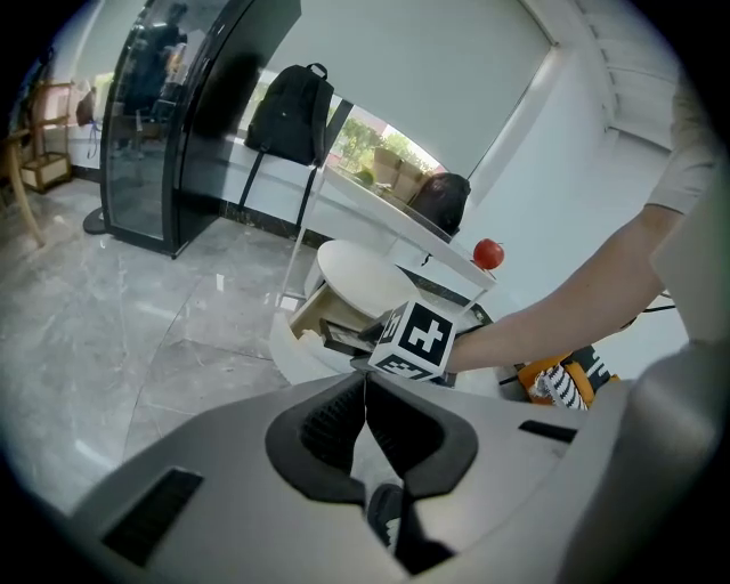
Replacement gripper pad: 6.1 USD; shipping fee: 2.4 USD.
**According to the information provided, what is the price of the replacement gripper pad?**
6.1 USD

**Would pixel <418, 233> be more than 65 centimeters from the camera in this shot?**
no

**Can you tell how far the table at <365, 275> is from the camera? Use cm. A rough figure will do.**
63 centimeters

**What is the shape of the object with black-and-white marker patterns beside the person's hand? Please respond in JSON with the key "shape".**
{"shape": "cube"}

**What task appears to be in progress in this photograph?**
Reaching into an open drawer

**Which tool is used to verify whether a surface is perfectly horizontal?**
A spirit level

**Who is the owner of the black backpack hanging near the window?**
Cannot be determined from the photograph

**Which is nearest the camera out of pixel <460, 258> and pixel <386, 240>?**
pixel <460, 258>

